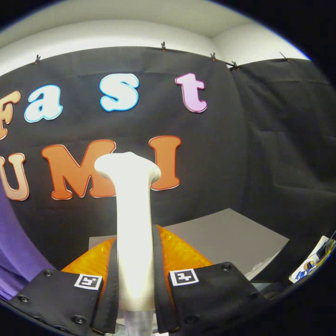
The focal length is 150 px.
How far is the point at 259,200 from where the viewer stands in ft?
3.17

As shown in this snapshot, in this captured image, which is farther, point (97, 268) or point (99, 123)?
point (99, 123)

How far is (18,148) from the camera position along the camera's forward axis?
499 millimetres

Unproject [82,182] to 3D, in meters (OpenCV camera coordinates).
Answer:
(-0.405, 0.080, 0.648)

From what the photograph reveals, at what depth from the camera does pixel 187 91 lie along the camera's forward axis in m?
0.77

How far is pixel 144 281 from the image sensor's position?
2.92 inches

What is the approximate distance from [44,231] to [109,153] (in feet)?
2.19

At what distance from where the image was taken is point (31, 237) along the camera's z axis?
1.814ft

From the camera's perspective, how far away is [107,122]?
0.65 m

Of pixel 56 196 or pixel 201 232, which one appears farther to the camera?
pixel 56 196

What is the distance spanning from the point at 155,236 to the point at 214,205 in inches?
36.27

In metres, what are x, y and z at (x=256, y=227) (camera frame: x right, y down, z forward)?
(0.330, 0.230, 0.437)

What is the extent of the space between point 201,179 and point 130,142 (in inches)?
18.15

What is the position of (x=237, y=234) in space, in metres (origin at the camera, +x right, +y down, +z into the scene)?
(0.237, 0.238, 0.416)

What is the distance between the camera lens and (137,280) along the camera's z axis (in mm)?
74

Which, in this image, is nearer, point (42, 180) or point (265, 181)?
point (42, 180)

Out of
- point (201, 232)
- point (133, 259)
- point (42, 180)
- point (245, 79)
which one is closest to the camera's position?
point (133, 259)

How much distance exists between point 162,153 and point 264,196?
817 millimetres

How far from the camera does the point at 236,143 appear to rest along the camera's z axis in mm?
935

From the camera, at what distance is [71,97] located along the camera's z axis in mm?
572

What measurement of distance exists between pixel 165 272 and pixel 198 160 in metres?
0.81

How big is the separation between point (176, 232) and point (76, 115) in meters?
0.72

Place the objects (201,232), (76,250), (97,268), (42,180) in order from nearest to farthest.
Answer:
(97,268)
(201,232)
(42,180)
(76,250)
